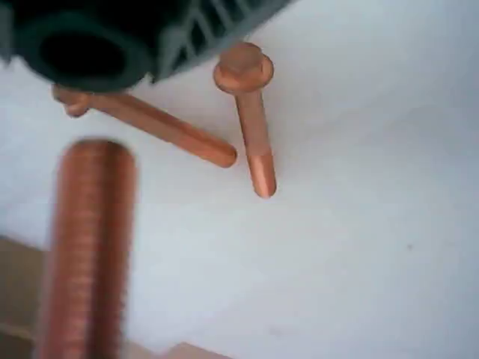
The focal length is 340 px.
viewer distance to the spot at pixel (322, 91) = 23.6 cm
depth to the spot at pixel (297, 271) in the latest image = 29.8 cm
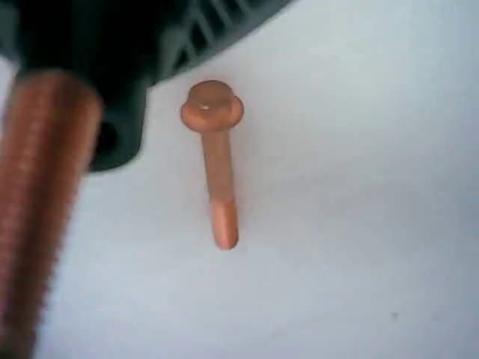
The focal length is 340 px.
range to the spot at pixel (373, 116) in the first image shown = 24.2 cm
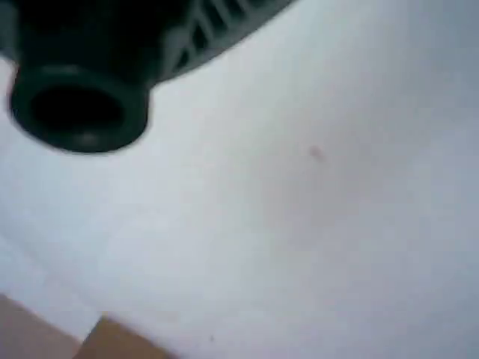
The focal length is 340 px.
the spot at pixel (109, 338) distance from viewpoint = 26.6 cm
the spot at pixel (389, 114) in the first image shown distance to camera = 24.0 cm
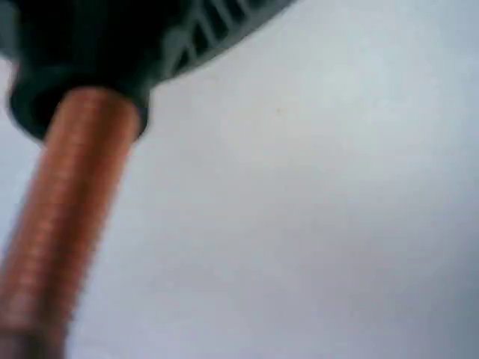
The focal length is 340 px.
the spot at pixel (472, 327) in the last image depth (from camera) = 19.1 cm
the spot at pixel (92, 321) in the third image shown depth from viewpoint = 26.9 cm
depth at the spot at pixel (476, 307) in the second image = 20.7 cm
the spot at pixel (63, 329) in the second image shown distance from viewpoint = 21.0 cm
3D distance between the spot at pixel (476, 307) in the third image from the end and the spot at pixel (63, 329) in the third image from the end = 25.4 cm
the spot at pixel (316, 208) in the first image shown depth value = 27.6 cm
